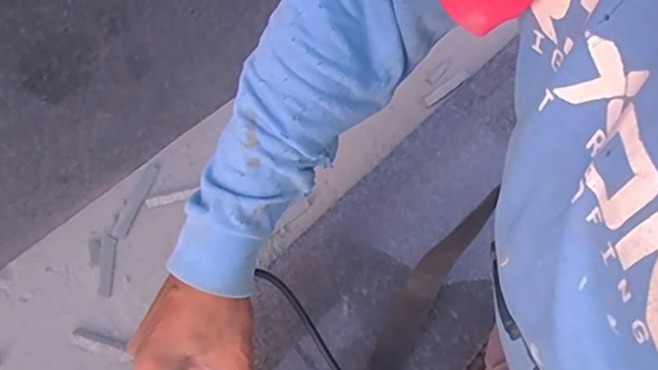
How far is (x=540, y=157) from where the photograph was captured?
253mm

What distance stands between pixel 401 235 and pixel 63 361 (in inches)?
14.69

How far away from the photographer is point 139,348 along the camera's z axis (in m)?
0.38

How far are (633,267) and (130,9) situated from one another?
487 millimetres

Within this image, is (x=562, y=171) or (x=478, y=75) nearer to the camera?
(x=562, y=171)

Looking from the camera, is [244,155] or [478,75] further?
[478,75]

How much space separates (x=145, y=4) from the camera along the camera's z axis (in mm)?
524

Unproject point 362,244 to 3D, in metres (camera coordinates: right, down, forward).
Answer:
(0.038, 0.066, 0.600)

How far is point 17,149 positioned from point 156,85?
15.3 centimetres

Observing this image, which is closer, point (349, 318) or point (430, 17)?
point (430, 17)

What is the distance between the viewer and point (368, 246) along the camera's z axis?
598 mm

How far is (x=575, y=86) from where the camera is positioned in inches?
8.51

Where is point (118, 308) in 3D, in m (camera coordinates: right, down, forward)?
(-0.223, 0.131, 0.580)

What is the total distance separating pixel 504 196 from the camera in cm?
29.5

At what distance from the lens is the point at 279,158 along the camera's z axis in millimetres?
379

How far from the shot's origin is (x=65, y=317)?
22.74 inches

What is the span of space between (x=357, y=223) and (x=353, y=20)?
0.29 meters

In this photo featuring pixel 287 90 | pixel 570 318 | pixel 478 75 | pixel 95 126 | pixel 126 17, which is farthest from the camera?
pixel 478 75

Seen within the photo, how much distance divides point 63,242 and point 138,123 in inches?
6.18

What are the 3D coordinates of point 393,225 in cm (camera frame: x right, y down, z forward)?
(7.4, 4.6, 61.2)

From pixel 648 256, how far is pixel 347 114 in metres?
0.26

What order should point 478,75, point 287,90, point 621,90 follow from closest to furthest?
point 621,90, point 287,90, point 478,75

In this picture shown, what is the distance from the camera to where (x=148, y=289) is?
0.59 meters
